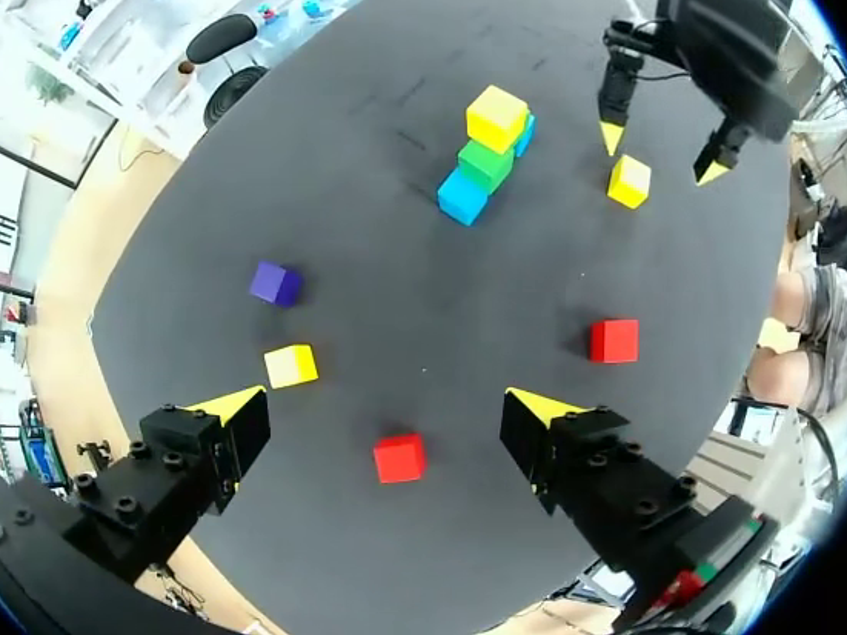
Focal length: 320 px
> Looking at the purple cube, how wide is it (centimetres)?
Approximately 4.3 cm
